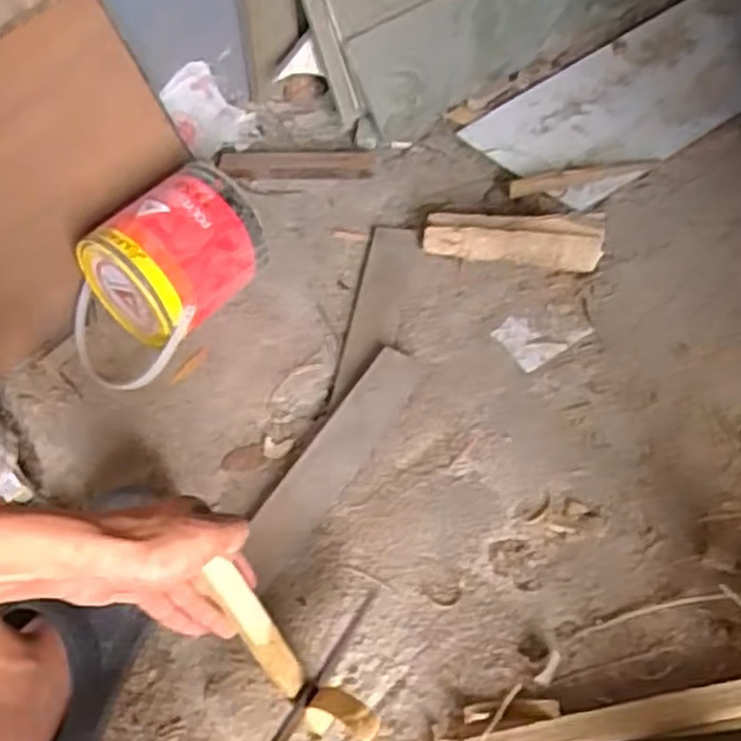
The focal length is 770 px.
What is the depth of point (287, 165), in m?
1.03
